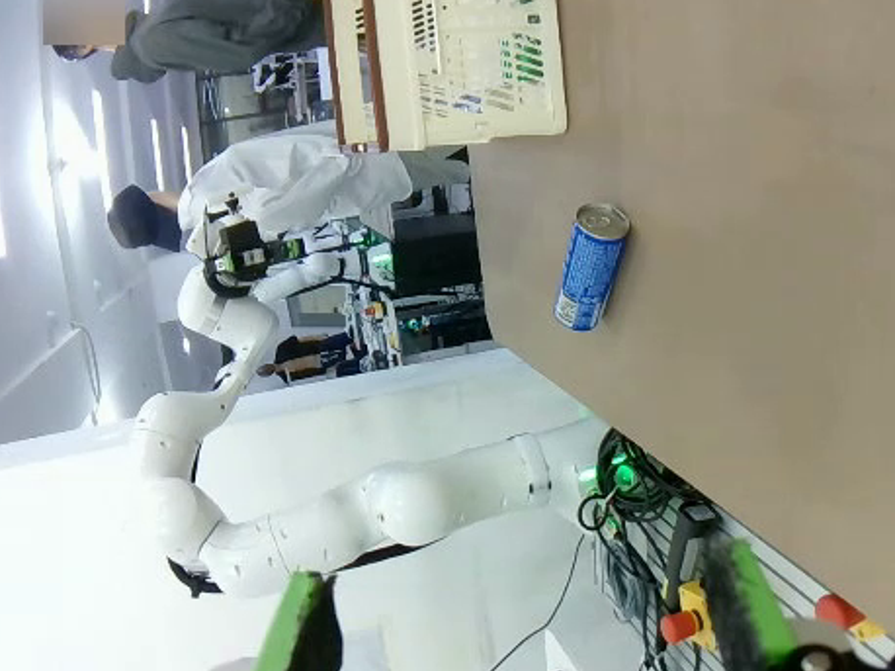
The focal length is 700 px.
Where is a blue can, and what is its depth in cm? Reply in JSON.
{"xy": [591, 268], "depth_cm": 66.1}
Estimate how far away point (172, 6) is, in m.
1.46
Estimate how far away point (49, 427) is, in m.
2.80
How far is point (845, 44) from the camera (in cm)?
34.8
